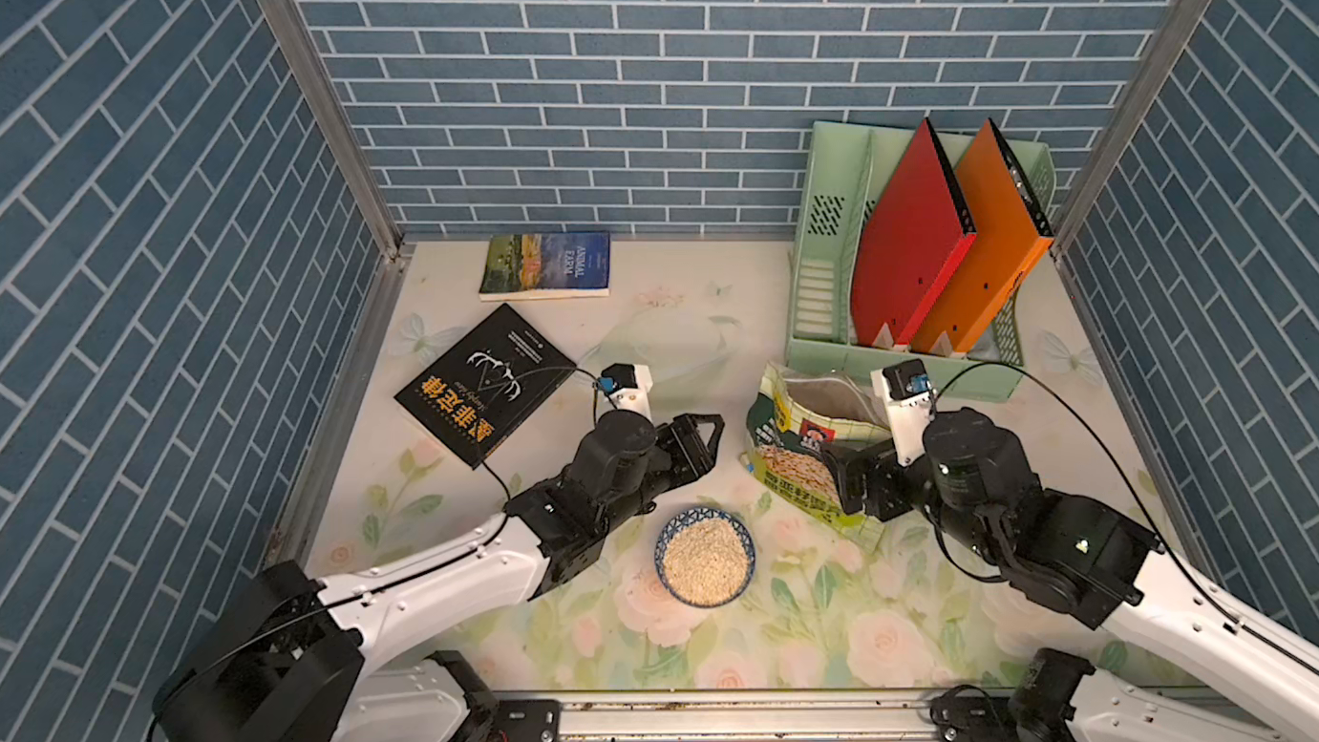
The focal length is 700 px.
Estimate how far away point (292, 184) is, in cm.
99.0
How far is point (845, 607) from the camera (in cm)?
85.3
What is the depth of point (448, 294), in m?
1.151
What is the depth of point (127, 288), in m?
0.688
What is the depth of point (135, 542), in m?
0.697
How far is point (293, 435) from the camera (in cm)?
98.3
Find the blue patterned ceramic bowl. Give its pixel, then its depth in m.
(705, 558), 0.810 m
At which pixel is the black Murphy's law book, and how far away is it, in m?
(475, 395), 0.987 m
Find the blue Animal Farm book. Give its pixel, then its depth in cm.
(517, 265), 118.4 cm
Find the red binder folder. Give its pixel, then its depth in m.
(924, 215), 0.829 m
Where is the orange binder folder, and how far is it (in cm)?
(1006, 218), 85.1 cm
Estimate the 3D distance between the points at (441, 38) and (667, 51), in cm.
31.4
